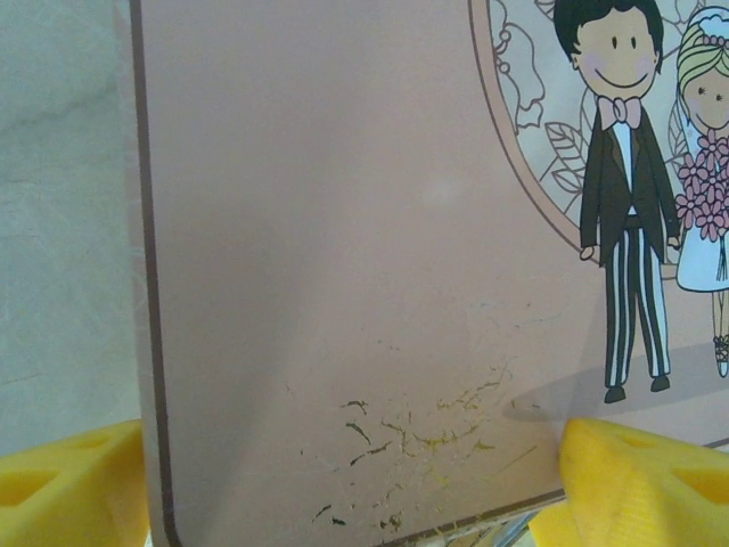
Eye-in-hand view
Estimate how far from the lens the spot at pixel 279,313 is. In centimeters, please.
7.3 cm
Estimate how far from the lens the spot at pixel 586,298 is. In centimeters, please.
9.4 cm
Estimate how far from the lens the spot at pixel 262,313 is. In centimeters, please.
7.2 cm
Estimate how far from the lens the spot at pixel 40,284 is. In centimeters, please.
13.1 cm
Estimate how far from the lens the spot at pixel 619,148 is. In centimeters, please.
9.7 cm
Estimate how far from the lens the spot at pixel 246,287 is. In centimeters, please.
7.2 cm
